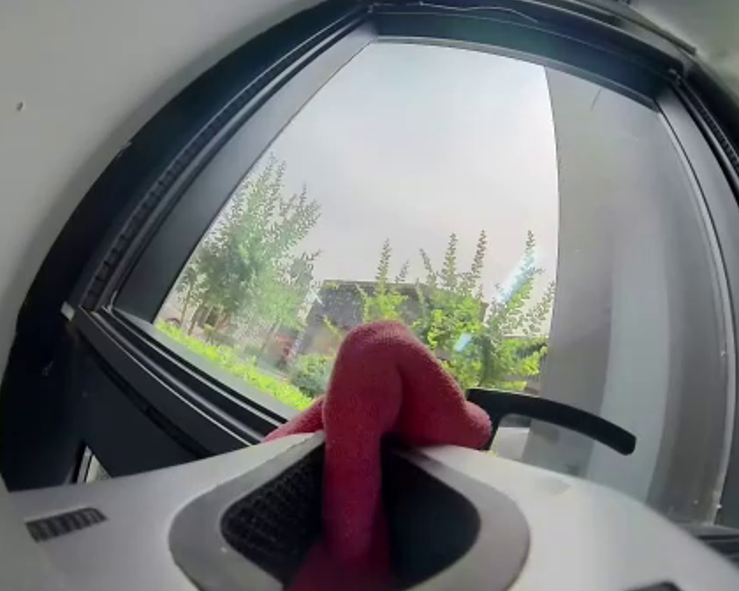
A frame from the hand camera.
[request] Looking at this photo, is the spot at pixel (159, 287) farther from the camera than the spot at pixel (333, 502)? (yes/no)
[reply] yes
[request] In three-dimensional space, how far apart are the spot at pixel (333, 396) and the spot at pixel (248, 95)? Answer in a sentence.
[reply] The vector from the spot at pixel (333, 396) to the spot at pixel (248, 95) has a length of 36.1 cm.
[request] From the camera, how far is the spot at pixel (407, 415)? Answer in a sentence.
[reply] Relative to the camera, the spot at pixel (407, 415) sits at a depth of 9.3 cm.
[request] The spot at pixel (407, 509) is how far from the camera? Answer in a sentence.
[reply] From the lens, the spot at pixel (407, 509) is about 7.3 cm away.
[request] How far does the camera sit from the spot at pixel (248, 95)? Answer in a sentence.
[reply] The spot at pixel (248, 95) sits 26.8 cm from the camera.
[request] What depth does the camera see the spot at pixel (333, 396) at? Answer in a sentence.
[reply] The z-distance from the camera to the spot at pixel (333, 396) is 9.3 cm.
